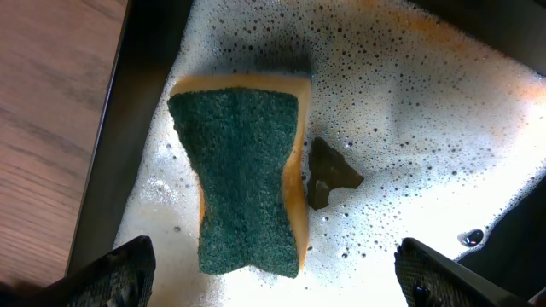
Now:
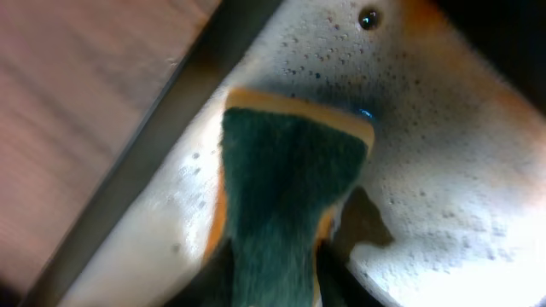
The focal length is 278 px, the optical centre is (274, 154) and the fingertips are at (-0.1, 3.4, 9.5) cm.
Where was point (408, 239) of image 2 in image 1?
[374, 173]
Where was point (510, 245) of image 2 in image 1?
[467, 157]
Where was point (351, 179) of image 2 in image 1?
[292, 130]
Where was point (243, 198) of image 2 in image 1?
[207, 169]
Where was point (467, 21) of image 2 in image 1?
out of view
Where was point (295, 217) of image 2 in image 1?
[255, 176]
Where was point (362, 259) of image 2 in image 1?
[340, 201]
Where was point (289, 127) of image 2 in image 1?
[227, 99]
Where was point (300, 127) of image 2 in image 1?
[236, 96]
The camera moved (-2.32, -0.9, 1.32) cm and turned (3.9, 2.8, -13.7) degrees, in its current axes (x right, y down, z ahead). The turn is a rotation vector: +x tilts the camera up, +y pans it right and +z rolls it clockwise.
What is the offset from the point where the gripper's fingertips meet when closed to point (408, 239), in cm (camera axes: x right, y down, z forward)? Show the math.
Match in image 1: (374, 173)
Lens distortion: small
Without the rotation = (374, 173) rotated by (-3.9, -2.8, 13.7) degrees = (350, 213)
Parallax in x = 350 - 408 = -58 px
Pixels from centre = 350 - 274 = 76 px
Depth = (focal length * move right - pixels from centre * move ahead) / parallax = (278 * (-2.32) - 76 * 1.32) / (-58) = (-644.96 - 100.32) / (-58) = -745.28 / (-58) = 12.8 cm
Right of the camera = (x - centre x) * depth / focal length = (408 - 274) * 12.8 / 278 = 6.2 cm
Down from the camera = (y - centre y) * depth / focal length = (239 - 154) * 12.8 / 278 = 3.9 cm
Offset = (right, down, depth) - fingertips = (6.2, 3.9, 12.8) - (-0.1, 3.4, 9.5) = (6.3, 0.5, 3.3) cm
Between the fingers? no
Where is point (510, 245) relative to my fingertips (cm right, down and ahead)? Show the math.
Match in image 1: (467, 157)
Lens distortion: small
Without the rotation = (467, 157) rotated by (-3.9, -2.8, 13.7) degrees = (441, 218)
Parallax in x = 441 - 510 = -69 px
Pixels from centre = 441 - 274 = 167 px
Depth = (focal length * move right - pixels from centre * move ahead) / parallax = (278 * (-2.32) - 167 * 1.32) / (-69) = (-644.96 - 220.44) / (-69) = -865.4 / (-69) = 12.5 cm
Right of the camera ≈ 10.8 cm
Down from the camera ≈ 4.1 cm
Offset = (right, down, depth) - fingertips = (10.8, 4.1, 12.5) - (-0.1, 3.4, 9.5) = (10.9, 0.7, 3.0) cm
Between the fingers? no
